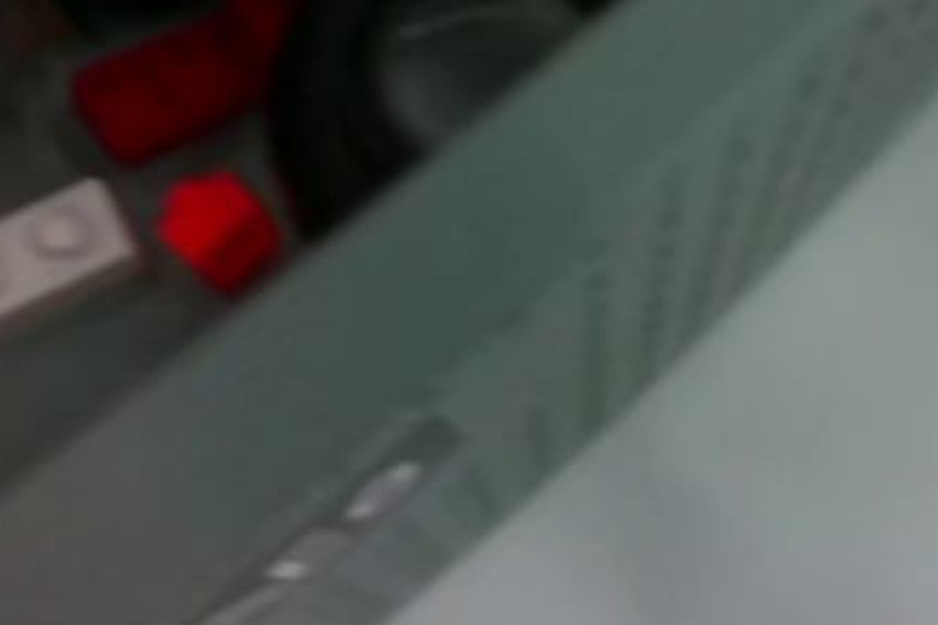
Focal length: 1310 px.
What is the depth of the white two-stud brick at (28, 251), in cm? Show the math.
True size ≈ 1.9 cm
Edges: (10, 213), (57, 312)
Apparent size = sqrt((57 - 10)^2 + (312 - 213)^2) = 110 px
Distance from the camera = focal length * true size / apparent size = 1310 * 1.9 / 110 = 22.6 cm
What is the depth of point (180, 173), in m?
0.243
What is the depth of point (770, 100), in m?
0.125
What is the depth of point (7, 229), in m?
0.229
